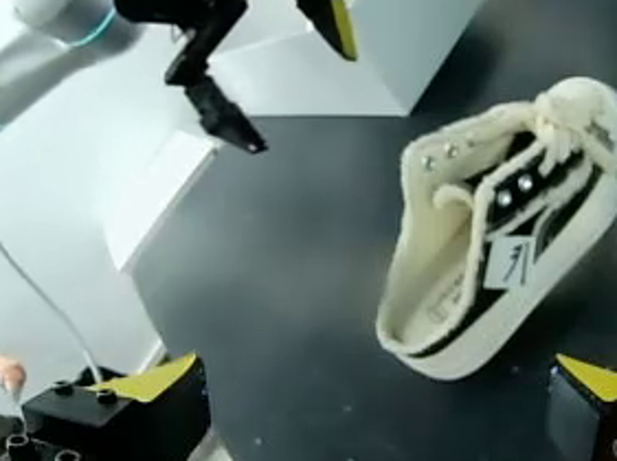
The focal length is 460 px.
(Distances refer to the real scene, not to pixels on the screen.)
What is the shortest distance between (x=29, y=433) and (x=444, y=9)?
583mm

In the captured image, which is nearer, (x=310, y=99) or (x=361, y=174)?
(x=361, y=174)

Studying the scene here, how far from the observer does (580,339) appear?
0.827 ft

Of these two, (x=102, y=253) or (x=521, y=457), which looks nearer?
(x=521, y=457)

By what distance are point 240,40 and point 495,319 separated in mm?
688

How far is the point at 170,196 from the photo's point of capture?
1.27m

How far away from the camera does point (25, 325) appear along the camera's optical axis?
148.7cm

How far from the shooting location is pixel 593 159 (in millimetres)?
258

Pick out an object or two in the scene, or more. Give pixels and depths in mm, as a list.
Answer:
- shoe (510, 233): 258 mm

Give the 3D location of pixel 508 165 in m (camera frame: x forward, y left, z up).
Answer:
(0.246, -0.114, 0.037)

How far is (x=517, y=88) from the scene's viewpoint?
0.42 metres

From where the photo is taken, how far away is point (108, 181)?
1540mm

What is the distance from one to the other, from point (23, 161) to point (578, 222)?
63.12 inches

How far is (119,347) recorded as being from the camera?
5.636 ft

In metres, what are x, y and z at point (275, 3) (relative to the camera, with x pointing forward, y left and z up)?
(0.787, 0.072, 0.417)

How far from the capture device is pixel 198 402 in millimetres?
103

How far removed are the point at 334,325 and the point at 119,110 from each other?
1.37m

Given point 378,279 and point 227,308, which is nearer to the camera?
point 378,279
